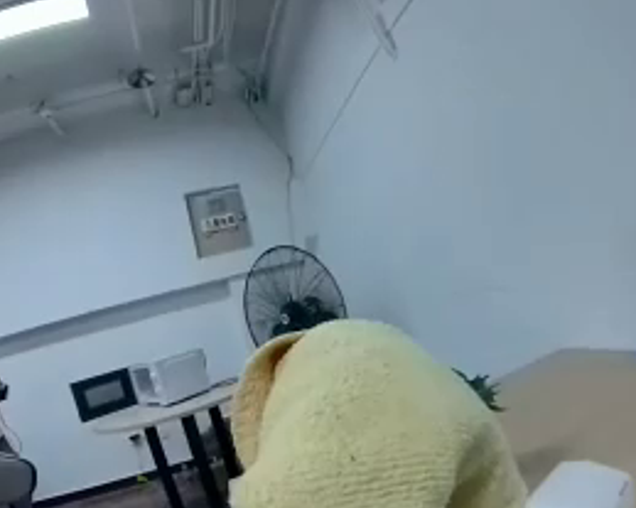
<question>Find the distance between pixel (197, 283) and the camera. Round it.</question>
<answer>approximately 301 centimetres</answer>
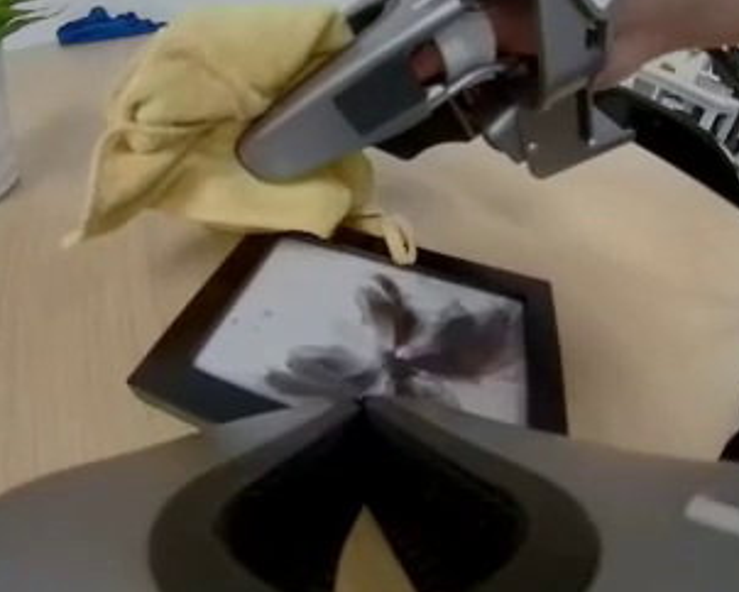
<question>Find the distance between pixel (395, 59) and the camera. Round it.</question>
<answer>approximately 10 centimetres</answer>
